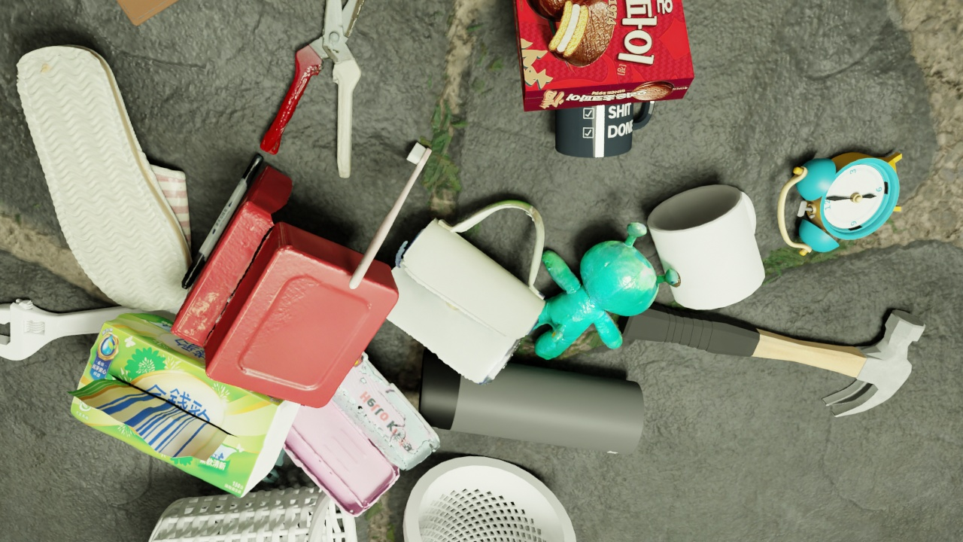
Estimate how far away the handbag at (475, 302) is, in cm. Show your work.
Edges: (482, 208), (481, 383)
Real size across the view ≈ 17.3 cm
Apparent size = √((482 - 481)² + (383 - 208)²) = 175 px
Focal length ≈ 690 px
Depth = focal length × real size / apparent size = 690 × 17.3 / 175 = 68.2 cm
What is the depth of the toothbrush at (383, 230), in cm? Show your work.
Edges: (424, 145), (349, 285)
Real size across the view ≈ 14.3 cm
Apparent size = √((424 - 349)² + (285 - 145)²) = 159 px
Depth = focal length × real size / apparent size = 690 × 14.3 / 159 = 62.1 cm
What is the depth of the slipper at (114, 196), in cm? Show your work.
Edges: (52, 45), (157, 310)
Real size across the view ≈ 27.2 cm
Apparent size = √((157 - 52)² + (310 - 45)²) = 285 px
Depth = focal length × real size / apparent size = 690 × 27.2 / 285 = 65.9 cm
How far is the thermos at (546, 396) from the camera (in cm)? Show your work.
Edges: (420, 387), (643, 419)
Real size across the view ≈ 24.9 cm
Apparent size = √((643 - 420)² + (419 - 387)²) = 225 px
Depth = focal length × real size / apparent size = 690 × 24.9 / 225 = 76.4 cm
